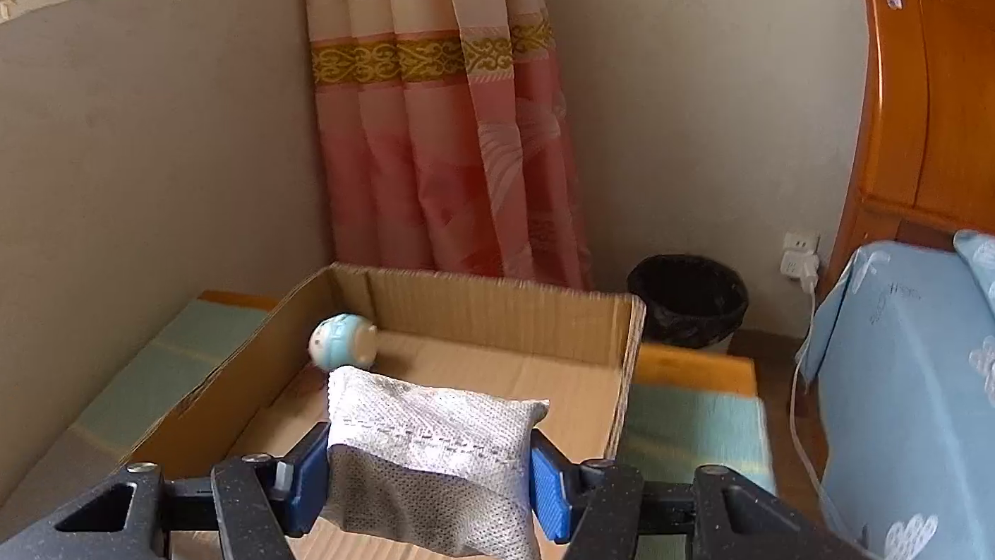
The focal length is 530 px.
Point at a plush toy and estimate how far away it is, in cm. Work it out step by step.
Location: (344, 341)
Edges: (308, 342), (376, 342)
Span in pixels = 376 - 308 = 68 px
True span: about 5.2 cm
Distance = focal length * true span / span in pixels = 530 * 5.2 / 68 = 40.5 cm
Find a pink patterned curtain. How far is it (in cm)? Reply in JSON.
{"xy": [448, 114], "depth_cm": 68.8}
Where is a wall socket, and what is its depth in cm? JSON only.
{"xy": [801, 255], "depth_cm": 94.4}
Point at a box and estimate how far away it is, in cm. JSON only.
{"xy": [201, 396], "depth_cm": 32.0}
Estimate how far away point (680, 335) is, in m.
0.928
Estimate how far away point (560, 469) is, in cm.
10.2
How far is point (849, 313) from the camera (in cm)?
72.1
